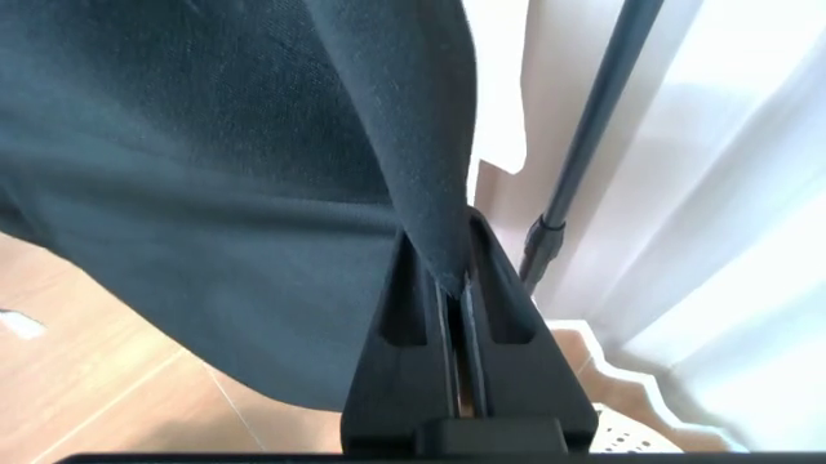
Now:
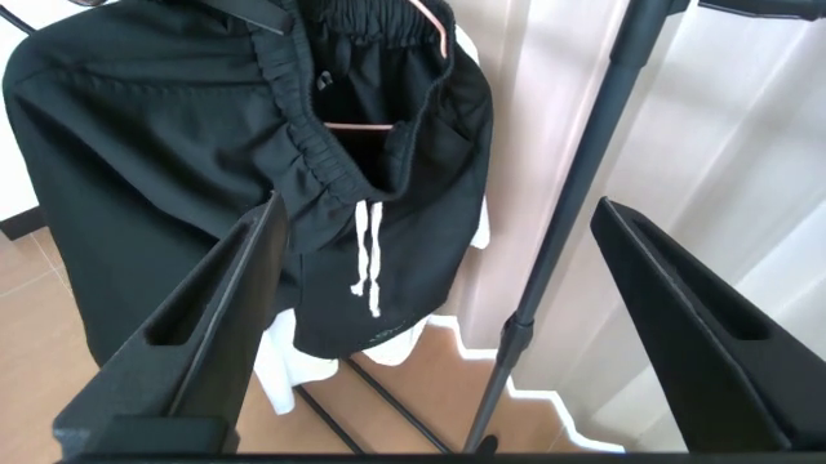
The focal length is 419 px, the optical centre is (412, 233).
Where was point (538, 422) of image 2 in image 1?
[567, 349]
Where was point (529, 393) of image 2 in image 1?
[558, 323]
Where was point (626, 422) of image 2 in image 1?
[659, 352]
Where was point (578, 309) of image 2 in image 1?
[615, 233]
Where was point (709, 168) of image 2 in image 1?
[797, 50]
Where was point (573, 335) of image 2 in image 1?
[608, 262]
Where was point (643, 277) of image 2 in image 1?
on the gripper
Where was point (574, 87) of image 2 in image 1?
out of view
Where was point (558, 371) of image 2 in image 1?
[588, 300]
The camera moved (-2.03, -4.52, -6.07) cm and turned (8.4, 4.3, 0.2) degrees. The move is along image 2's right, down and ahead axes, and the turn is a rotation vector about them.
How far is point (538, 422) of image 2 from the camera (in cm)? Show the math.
Same point in image 1: (567, 349)
Lens distortion: small
Corrected for the turn = (567, 349) rotated by (-8.4, -4.3, -0.2) degrees = (540, 414)
Shift in y = 414 − 422 = -8 px, too small to triangulate
Depth ≈ 120.4 cm
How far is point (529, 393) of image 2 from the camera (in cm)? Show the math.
Same point in image 1: (558, 323)
Lens distortion: small
Corrected for the turn = (558, 323) rotated by (-8.4, -4.3, -0.2) degrees = (529, 386)
Shift in y = 386 − 393 = -7 px, too small to triangulate
Depth ≈ 124.7 cm
